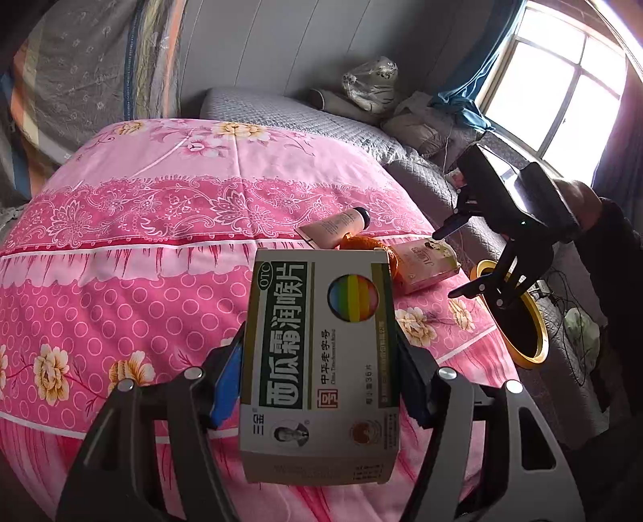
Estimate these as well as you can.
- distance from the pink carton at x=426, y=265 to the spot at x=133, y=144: 51.9 cm.
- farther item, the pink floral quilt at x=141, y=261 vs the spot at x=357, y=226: The spot at x=357, y=226.
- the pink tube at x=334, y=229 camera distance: 29.8 cm.
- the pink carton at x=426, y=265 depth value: 27.8 cm.
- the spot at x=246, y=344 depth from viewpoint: 9.8 cm.
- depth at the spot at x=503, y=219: 13.9 cm.
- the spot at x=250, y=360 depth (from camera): 9.4 cm.
